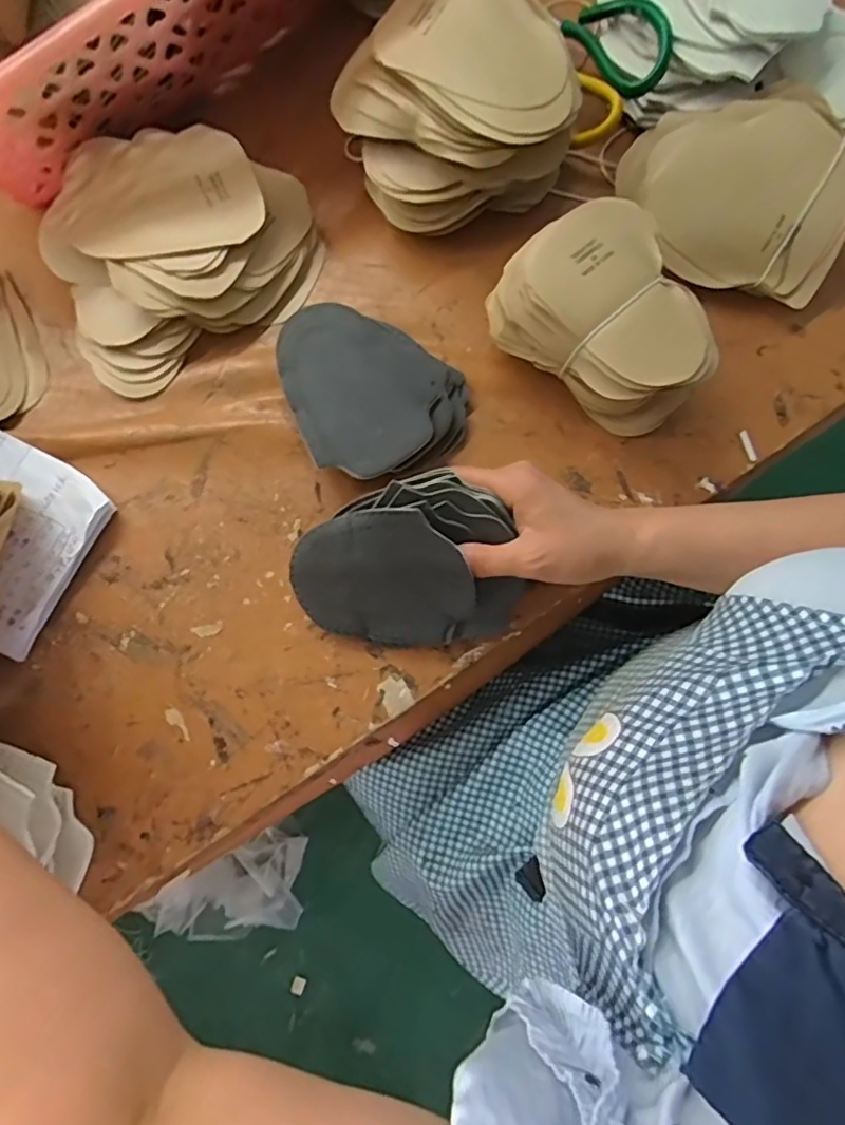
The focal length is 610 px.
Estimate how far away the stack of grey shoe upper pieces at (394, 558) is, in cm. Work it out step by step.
Edge pixels: (290, 582), (525, 582)
Actual size ~ 15.2 cm
Apparent size = 525 - 290 = 235 px
Depth = focal length * actual size / apparent size = 610 * 15.2 / 235 = 39.5 cm
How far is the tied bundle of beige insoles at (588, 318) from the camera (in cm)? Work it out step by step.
Edge pixels: (528, 239), (688, 397)
Actual size ~ 16.0 cm
Apparent size = sqrt((688 - 528)**2 + (397 - 239)**2) = 225 px
Depth = focal length * actual size / apparent size = 610 * 16.0 / 225 = 43.4 cm
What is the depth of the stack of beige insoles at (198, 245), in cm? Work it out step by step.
Edge pixels: (76, 330), (307, 196)
Actual size ~ 20.2 cm
Apparent size = sqrt((307 - 76)**2 + (330 - 196)**2) = 267 px
Depth = focal length * actual size / apparent size = 610 * 20.2 / 267 = 46.1 cm
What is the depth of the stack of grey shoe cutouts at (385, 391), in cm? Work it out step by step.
Edge pixels: (282, 389), (468, 389)
Actual size ~ 13.7 cm
Apparent size = 468 - 282 = 186 px
Depth = focal length * actual size / apparent size = 610 * 13.7 / 186 = 44.9 cm
